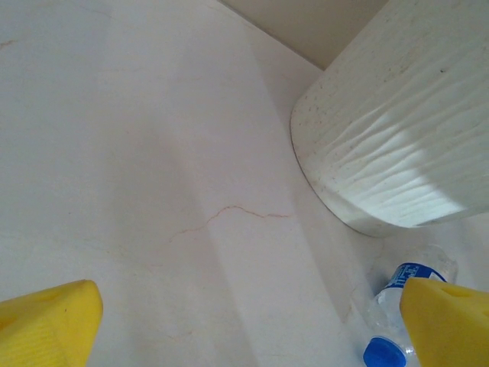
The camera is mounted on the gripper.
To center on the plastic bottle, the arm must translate right.
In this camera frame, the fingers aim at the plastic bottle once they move down.
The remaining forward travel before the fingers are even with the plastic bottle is 9.3 cm.
